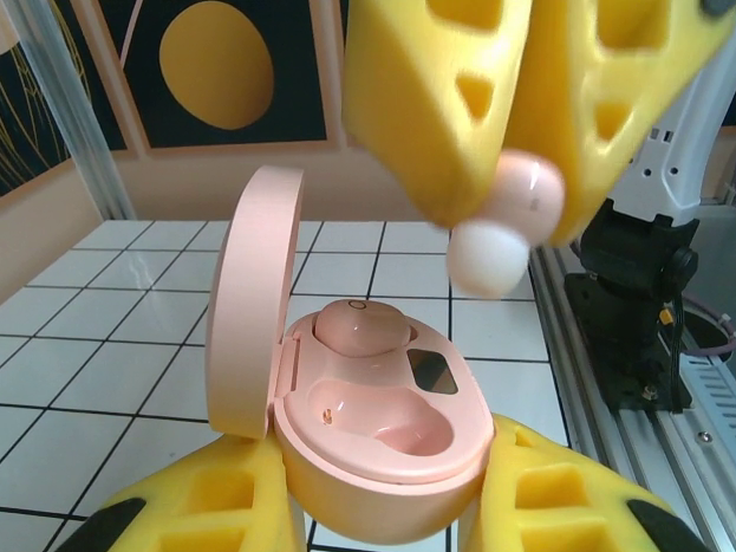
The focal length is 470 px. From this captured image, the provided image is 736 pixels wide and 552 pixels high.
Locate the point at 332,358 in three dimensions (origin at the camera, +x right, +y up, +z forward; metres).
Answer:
(-0.007, -0.016, 0.092)

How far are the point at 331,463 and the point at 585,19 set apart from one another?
74 millimetres

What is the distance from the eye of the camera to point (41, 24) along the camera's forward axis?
2.228 ft

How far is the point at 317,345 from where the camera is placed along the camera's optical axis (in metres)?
0.10

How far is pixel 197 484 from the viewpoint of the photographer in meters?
0.07

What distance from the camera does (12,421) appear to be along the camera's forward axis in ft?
1.49

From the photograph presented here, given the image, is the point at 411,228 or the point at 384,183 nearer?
the point at 411,228

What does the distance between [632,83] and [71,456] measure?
502 mm

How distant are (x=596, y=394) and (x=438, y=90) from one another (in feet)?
1.43

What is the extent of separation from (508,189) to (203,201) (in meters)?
0.83

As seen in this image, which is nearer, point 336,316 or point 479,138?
point 479,138

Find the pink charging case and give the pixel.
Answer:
(380, 430)

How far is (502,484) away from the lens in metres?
0.07

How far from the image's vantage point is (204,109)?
74.0 cm

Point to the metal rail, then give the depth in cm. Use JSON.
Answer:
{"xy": [572, 357], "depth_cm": 46.7}

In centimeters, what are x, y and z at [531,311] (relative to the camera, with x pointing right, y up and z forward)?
(18.6, -4.0, 53.1)

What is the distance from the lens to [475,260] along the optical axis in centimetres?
6.9

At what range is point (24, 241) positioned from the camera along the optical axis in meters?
0.68

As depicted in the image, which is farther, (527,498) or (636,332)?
(636,332)
